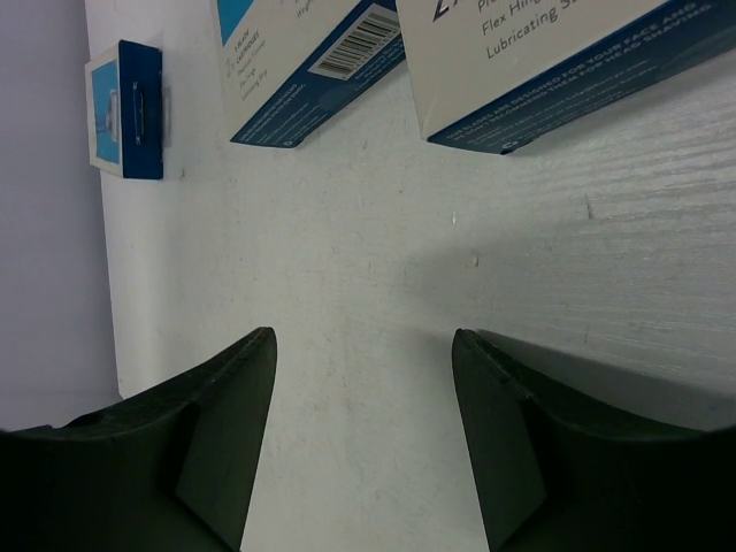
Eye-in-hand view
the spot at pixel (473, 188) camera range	14.4 cm.
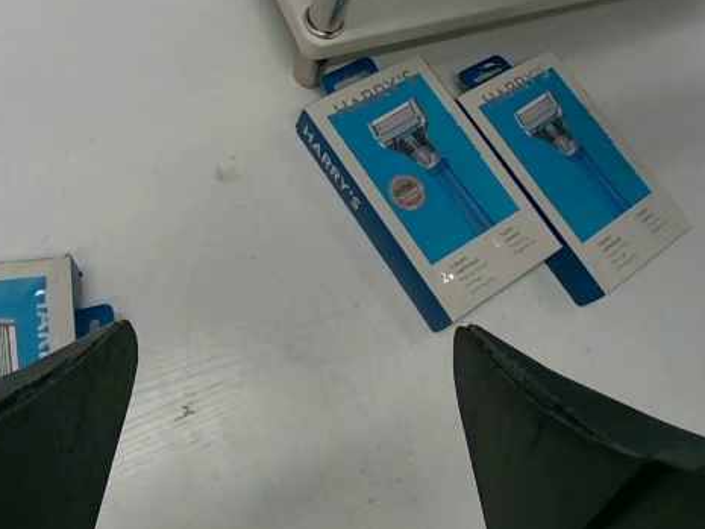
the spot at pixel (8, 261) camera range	37.5 cm.
